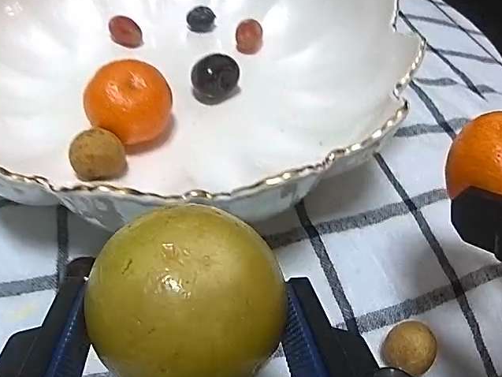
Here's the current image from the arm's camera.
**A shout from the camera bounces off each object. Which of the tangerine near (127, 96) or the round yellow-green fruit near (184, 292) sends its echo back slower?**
The tangerine

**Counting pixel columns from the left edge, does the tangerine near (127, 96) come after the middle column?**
No

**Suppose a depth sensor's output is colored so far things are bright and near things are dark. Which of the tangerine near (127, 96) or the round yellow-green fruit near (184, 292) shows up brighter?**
The tangerine

